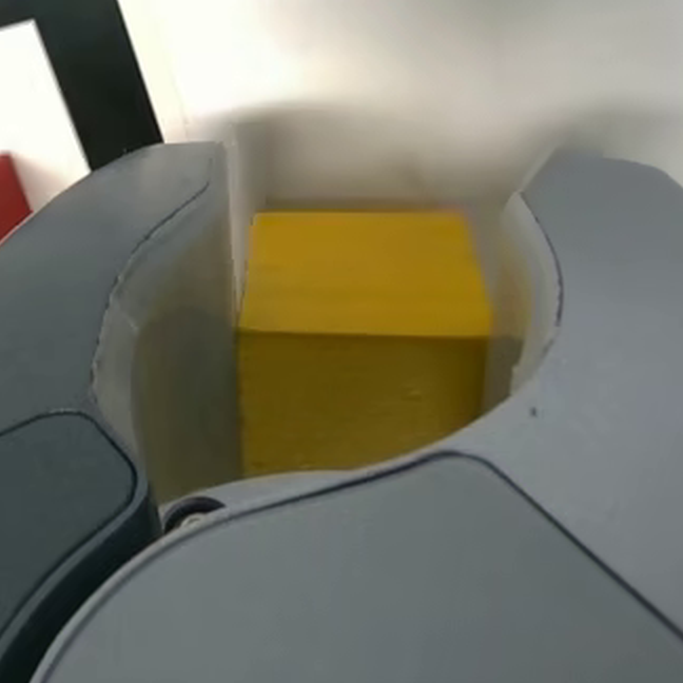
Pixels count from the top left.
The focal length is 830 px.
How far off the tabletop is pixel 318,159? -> 0.0 cm.
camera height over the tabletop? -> 16.1 cm.
